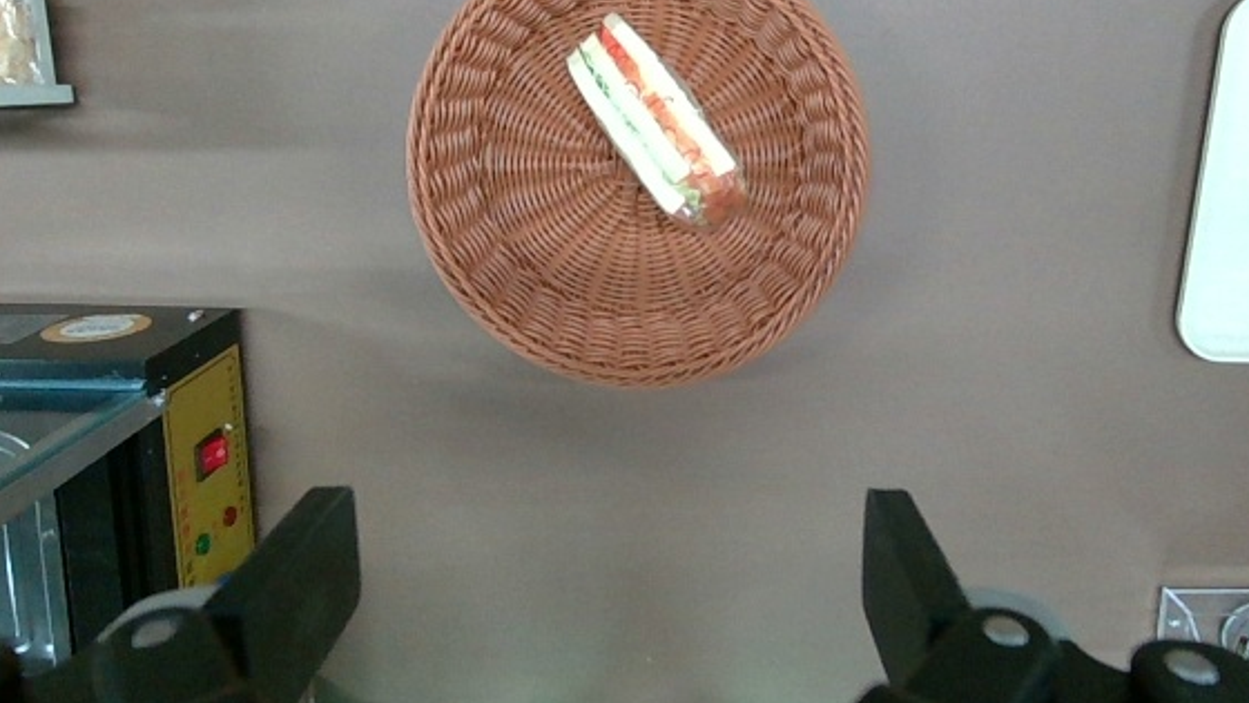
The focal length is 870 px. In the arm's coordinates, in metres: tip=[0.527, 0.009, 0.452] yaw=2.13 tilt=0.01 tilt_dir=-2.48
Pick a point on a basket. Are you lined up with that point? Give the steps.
Basket: at (549, 242)
Where the gripper would land: (661, 206)
Gap right in the picture: about -0.078 m
Gap up in the picture: about -0.024 m
Picture right, in the arm's axes = (cos(yaw), sin(yaw)) = (cos(2.13), sin(2.13)) = (-0.531, 0.848)
Picture up, in the arm's axes = (-sin(yaw), cos(yaw)) = (-0.848, -0.531)
Move = gap right * picture right + gap up * picture up = -0.078 * (-0.531, 0.848) + (-0.024) * (-0.848, -0.531) = (0.062, -0.053) m
Goal = tip + move = (0.527, 0.009) + (0.062, -0.053) = (0.589, -0.044) m
Length of the move = sqrt(0.062^2 + (-0.053)^2) = 0.082 m
Lined up (within 0.02 m)? 0.082 >= 0.02, so no
